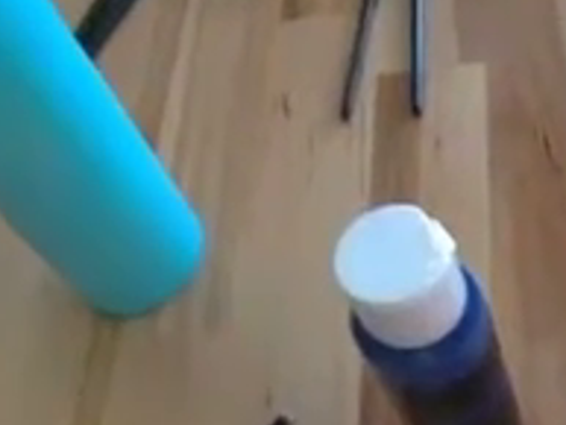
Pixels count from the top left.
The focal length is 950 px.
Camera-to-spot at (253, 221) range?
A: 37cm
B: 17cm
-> A
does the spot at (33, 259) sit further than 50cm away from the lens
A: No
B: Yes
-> A
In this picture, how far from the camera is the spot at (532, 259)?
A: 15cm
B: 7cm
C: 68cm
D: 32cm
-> D
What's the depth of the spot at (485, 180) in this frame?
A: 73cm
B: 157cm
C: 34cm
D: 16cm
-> C
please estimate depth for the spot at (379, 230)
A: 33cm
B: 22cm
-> B
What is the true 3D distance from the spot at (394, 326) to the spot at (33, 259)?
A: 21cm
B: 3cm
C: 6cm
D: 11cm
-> A
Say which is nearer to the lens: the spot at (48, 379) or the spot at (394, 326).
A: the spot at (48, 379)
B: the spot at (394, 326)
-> B
